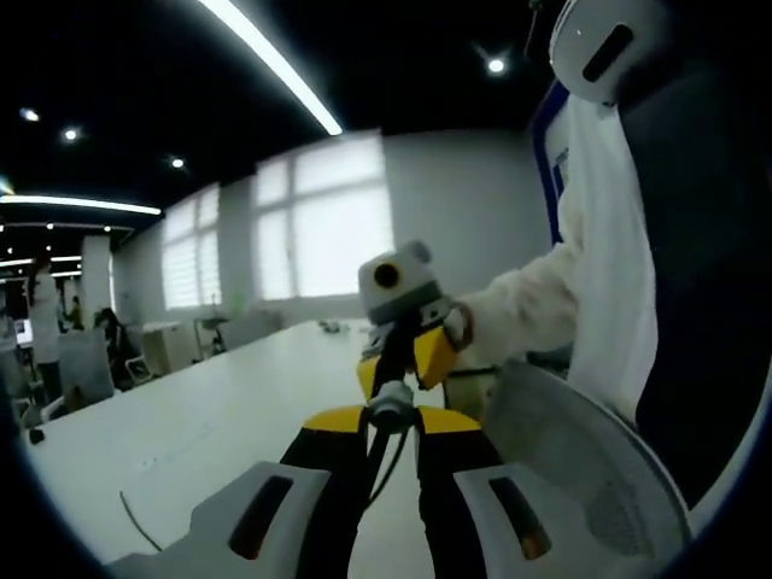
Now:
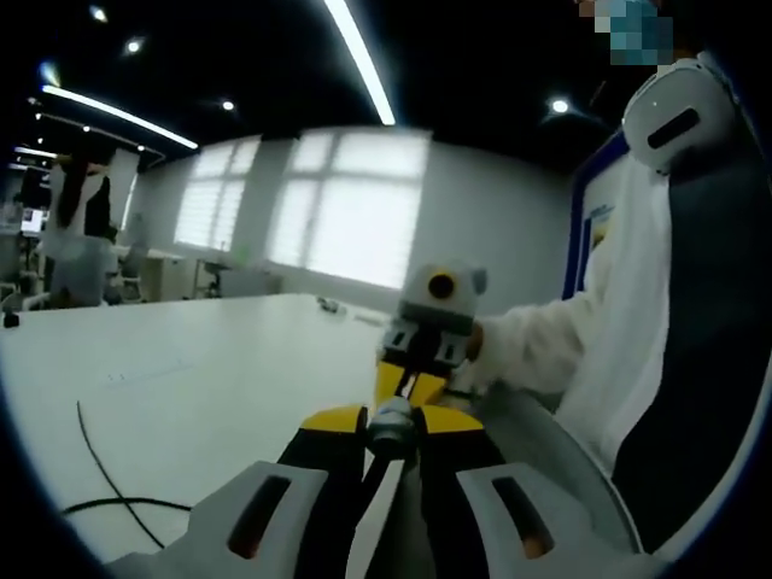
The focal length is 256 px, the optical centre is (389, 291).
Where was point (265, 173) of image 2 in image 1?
[233, 216]
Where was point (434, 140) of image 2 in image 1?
[385, 135]
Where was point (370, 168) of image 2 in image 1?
[332, 181]
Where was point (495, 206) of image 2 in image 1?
[462, 181]
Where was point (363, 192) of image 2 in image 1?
[332, 206]
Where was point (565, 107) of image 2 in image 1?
[501, 66]
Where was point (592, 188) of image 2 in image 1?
[551, 135]
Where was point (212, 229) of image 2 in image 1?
[200, 286]
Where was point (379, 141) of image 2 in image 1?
[332, 153]
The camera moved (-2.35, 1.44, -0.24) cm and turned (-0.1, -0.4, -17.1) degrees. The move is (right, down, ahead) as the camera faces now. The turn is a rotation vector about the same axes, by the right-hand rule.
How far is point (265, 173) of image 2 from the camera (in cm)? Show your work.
In image 1: (233, 216)
Lens distortion: too large to triangulate
Estimated depth ≈ 262.2 cm
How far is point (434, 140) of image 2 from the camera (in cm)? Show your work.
In image 1: (385, 135)
Lens distortion: too large to triangulate
Estimated depth ≈ 230.2 cm
